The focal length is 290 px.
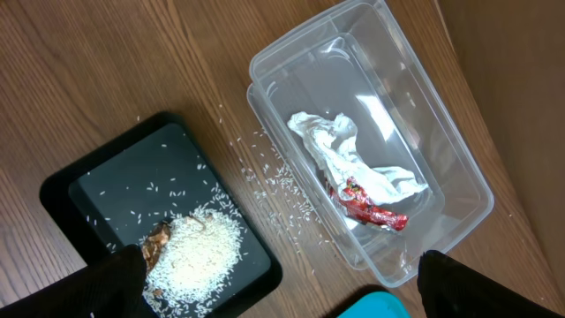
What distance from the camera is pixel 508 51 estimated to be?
41.1cm

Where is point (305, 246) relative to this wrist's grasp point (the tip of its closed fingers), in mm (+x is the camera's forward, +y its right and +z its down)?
(330, 32, 93)

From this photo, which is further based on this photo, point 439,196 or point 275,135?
point 439,196

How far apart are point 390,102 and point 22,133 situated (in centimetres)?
50.2

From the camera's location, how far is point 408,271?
343mm

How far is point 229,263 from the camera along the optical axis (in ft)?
1.316

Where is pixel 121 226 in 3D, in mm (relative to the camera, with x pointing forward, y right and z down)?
(374, -214, 87)

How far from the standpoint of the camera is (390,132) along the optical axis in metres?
0.450

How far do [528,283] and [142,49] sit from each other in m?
0.736

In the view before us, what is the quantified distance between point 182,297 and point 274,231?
0.153 m

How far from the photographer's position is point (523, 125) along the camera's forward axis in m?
0.438

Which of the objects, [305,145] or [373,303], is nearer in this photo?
[305,145]

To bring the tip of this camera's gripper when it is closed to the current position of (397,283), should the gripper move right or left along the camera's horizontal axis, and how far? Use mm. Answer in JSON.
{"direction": "right", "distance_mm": 134}

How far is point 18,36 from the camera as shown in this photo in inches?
14.01

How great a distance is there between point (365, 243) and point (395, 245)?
0.145 ft

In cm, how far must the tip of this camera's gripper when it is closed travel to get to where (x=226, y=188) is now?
31.5

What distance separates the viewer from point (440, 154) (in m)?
0.406

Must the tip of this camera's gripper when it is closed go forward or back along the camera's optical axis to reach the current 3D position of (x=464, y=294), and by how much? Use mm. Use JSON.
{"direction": "back", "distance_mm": 23}

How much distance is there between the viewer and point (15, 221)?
35.5cm

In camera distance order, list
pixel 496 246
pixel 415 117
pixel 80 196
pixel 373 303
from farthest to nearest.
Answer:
1. pixel 496 246
2. pixel 373 303
3. pixel 415 117
4. pixel 80 196

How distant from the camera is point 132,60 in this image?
0.381 meters

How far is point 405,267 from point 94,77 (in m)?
0.464

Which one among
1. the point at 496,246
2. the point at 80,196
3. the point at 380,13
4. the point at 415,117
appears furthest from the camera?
the point at 496,246

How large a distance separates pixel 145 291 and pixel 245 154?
22.7cm

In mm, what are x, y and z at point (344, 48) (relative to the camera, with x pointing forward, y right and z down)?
(433, 92, -170)

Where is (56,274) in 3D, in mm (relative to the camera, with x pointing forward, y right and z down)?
(364, -293, 146)
